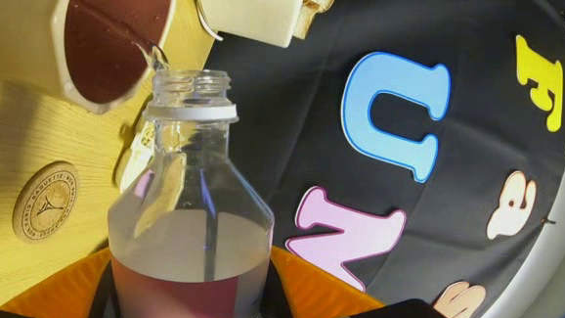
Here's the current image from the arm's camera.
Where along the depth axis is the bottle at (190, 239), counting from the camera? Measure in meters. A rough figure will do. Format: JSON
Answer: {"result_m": 0.09}
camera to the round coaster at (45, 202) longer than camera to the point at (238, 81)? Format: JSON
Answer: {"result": false}
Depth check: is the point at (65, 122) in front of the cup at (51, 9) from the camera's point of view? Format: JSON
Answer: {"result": false}
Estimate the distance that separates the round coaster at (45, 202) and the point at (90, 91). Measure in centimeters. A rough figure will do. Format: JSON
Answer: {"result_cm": 19}
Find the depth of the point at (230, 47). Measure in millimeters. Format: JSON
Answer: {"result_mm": 692}
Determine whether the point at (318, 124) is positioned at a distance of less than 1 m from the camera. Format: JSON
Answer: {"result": true}
